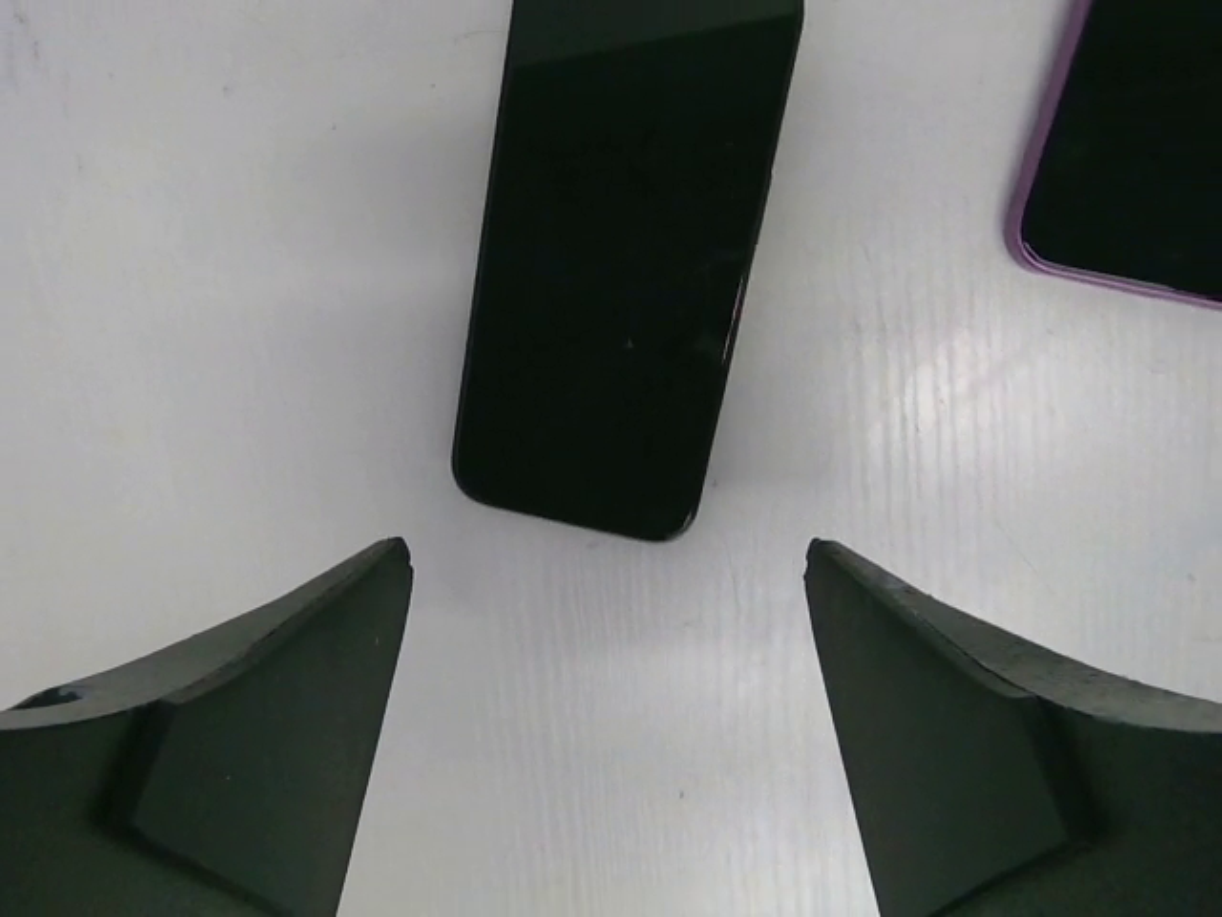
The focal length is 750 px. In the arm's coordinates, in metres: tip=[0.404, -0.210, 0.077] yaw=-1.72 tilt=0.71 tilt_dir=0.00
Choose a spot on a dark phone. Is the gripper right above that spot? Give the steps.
Dark phone: at (1117, 205)
Where the gripper would land: (638, 493)
Offset right in the image ~ 0.116 m
Offset up in the image ~ 0.074 m
Image right, in the arm's axes = (cos(yaw), sin(yaw)) = (cos(-1.72), sin(-1.72)) = (-0.149, -0.989)
Image up, in the arm's axes = (-sin(yaw), cos(yaw)) = (0.989, -0.149)
Move = offset right * image right + offset up * image up = 0.116 * (-0.149, -0.989) + 0.074 * (0.989, -0.149) = (0.056, -0.126) m
Goal = tip + move = (0.404, -0.210) + (0.056, -0.126) = (0.460, -0.336) m
Length of the move = sqrt(0.056**2 + (-0.126)**2) = 0.138 m
Lined up (within 0.02 m)? 0.138 >= 0.02, so no
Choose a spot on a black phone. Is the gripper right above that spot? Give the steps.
Black phone: at (642, 106)
Where the gripper would land: (638, 493)
Offset right in the image ~ 0.001 m
Offset up in the image ~ 0.101 m
Image right, in the arm's axes = (cos(yaw), sin(yaw)) = (cos(-1.72), sin(-1.72)) = (-0.149, -0.989)
Image up, in the arm's axes = (-sin(yaw), cos(yaw)) = (0.989, -0.149)
Move = offset right * image right + offset up * image up = 0.001 * (-0.149, -0.989) + 0.101 * (0.989, -0.149) = (0.100, -0.016) m
Goal = tip + move = (0.404, -0.210) + (0.100, -0.016) = (0.504, -0.226) m
Length of the move = sqrt(0.100**2 + (-0.016)**2) = 0.101 m
Lined up (within 0.02 m)? 0.101 >= 0.02, so no
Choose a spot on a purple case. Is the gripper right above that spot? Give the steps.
Purple case: at (1041, 119)
Where the gripper would land: (638, 493)
Offset right in the image ~ 0.098 m
Offset up in the image ~ 0.095 m
Image right, in the arm's axes = (cos(yaw), sin(yaw)) = (cos(-1.72), sin(-1.72)) = (-0.149, -0.989)
Image up, in the arm's axes = (-sin(yaw), cos(yaw)) = (0.989, -0.149)
Move = offset right * image right + offset up * image up = 0.098 * (-0.149, -0.989) + 0.095 * (0.989, -0.149) = (0.079, -0.111) m
Goal = tip + move = (0.404, -0.210) + (0.079, -0.111) = (0.483, -0.321) m
Length of the move = sqrt(0.079**2 + (-0.111)**2) = 0.136 m
Lined up (within 0.02 m)? 0.136 >= 0.02, so no
